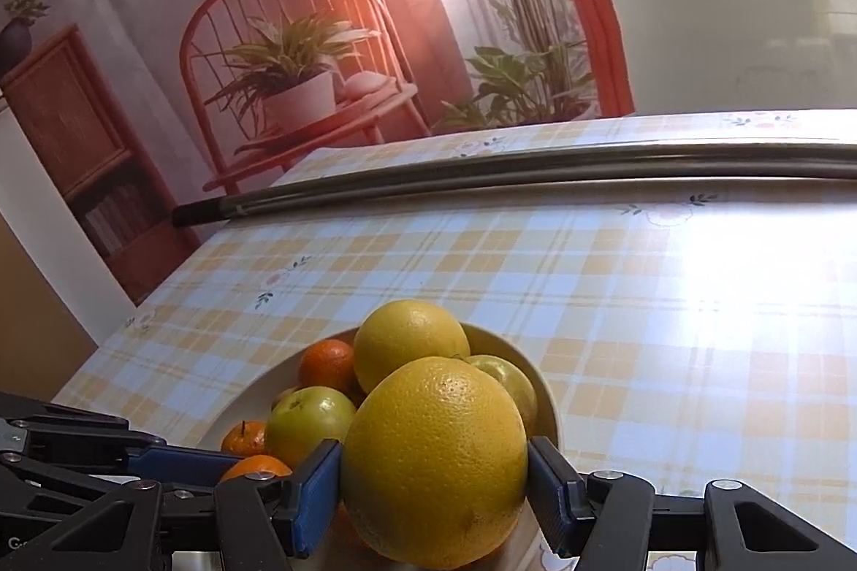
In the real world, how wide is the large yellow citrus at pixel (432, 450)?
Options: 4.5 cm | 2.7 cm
4.5 cm
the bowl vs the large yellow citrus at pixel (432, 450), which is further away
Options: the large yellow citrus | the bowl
the bowl
